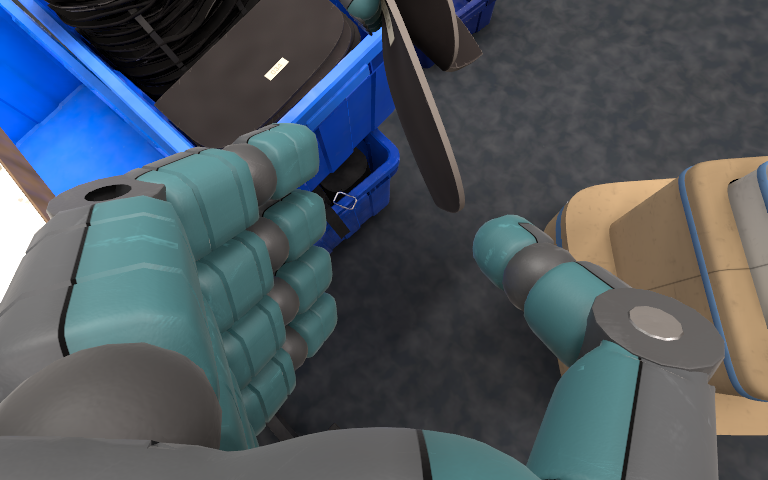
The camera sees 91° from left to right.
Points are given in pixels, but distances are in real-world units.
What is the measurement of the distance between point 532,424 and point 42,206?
0.977 metres

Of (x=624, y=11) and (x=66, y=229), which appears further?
(x=624, y=11)

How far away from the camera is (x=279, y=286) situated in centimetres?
15.5

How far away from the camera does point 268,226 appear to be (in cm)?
14.0

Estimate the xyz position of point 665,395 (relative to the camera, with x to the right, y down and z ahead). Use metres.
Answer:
(0.063, 0.035, 0.085)

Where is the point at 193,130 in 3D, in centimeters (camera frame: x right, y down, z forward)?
(-26.1, -15.0, 52.0)

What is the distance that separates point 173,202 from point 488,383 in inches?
37.85

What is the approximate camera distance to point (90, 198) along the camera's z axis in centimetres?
10.0

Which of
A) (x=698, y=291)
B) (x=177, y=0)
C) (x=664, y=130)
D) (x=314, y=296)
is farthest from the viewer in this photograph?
(x=664, y=130)

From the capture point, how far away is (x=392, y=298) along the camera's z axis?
1015 mm

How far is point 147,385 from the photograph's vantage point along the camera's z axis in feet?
0.152

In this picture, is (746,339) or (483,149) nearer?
(746,339)

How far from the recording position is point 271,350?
0.147 metres

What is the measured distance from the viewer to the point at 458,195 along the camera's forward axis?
259 millimetres

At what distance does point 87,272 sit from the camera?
0.061m

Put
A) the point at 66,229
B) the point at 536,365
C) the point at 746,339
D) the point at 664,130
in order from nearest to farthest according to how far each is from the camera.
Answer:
the point at 66,229 < the point at 746,339 < the point at 536,365 < the point at 664,130

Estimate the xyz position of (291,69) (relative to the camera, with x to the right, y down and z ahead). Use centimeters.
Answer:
(-12.9, -23.8, 53.1)

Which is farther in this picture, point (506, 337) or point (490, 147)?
point (490, 147)

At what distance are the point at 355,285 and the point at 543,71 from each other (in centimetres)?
86.0

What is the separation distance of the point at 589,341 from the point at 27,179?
0.442 metres

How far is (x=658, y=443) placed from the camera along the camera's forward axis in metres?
0.075

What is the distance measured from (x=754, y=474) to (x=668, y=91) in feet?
3.200

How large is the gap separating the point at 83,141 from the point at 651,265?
1.277 meters
